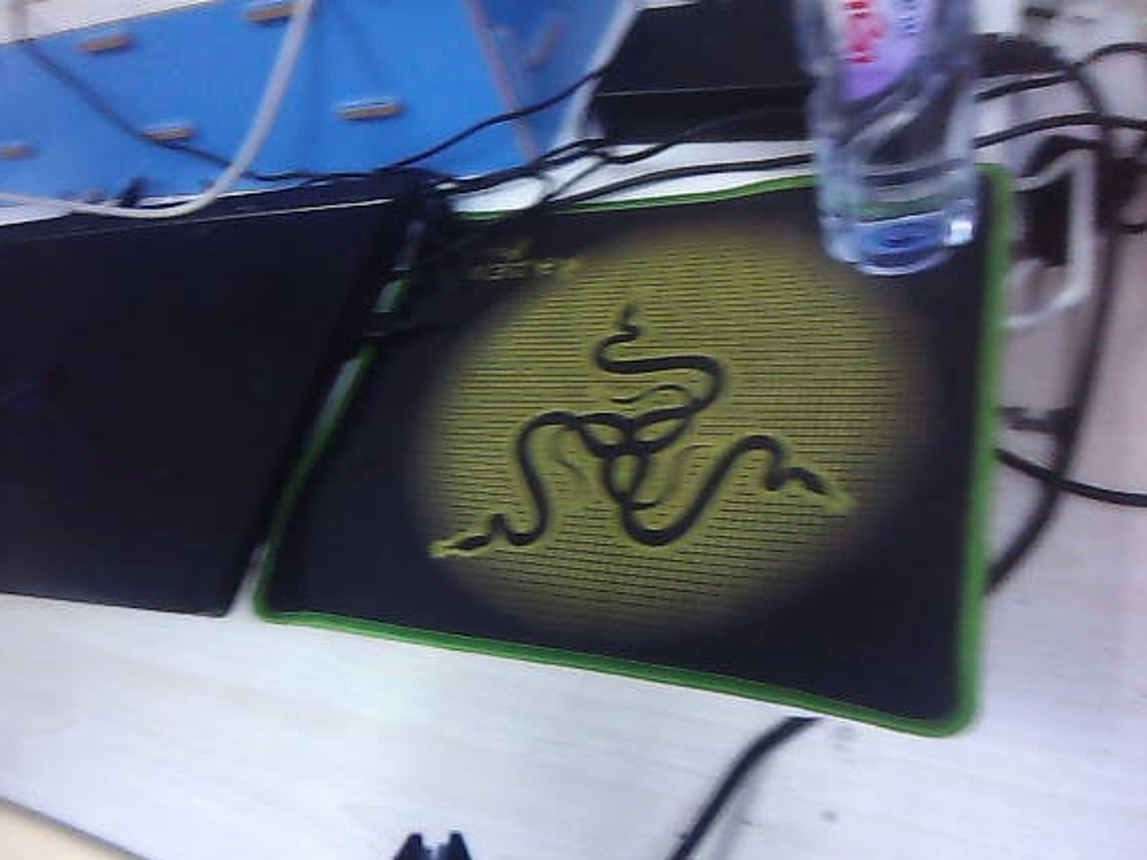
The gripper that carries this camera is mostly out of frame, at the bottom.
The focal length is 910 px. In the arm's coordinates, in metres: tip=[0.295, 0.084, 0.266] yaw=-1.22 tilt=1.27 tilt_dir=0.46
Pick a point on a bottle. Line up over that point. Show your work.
Bottle: at (890, 61)
Spot straight below the gripper: below the image
Gap right in the image ≈ 0.104 m
Gap up in the image ≈ 0.263 m
Image right, in the arm's axes = (cos(yaw), sin(yaw)) = (cos(-1.22), sin(-1.22)) = (0.344, -0.939)
Image up, in the arm's axes = (-sin(yaw), cos(yaw)) = (0.939, 0.344)
Move = gap right × image right + gap up × image up = 0.104 × (0.344, -0.939) + 0.263 × (0.939, 0.344) = (0.283, -0.007) m
Target = tip + move = (0.295, 0.084) + (0.283, -0.007) = (0.578, 0.077) m
Length of the move = √(0.283² + (-0.007)²) = 0.283 m
Lined up already (within 0.02 m)? 0.283 ≥ 0.02, so no
